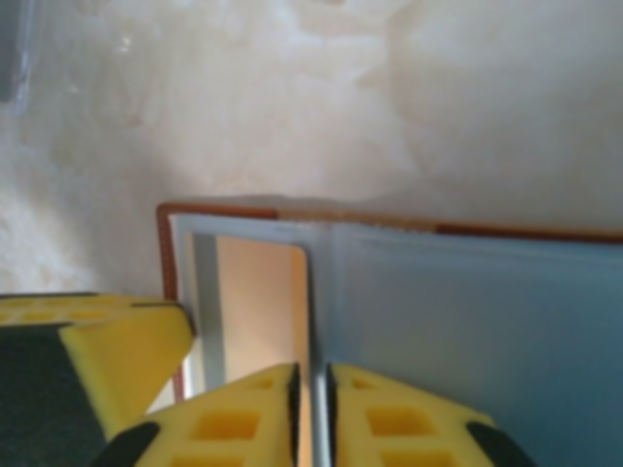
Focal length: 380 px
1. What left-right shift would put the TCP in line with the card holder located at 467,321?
For the card holder located at 467,321: 30 millimetres right.
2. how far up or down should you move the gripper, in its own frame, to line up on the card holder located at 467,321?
Around 25 millimetres up, I think.
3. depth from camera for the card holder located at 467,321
Close to 75 millimetres.
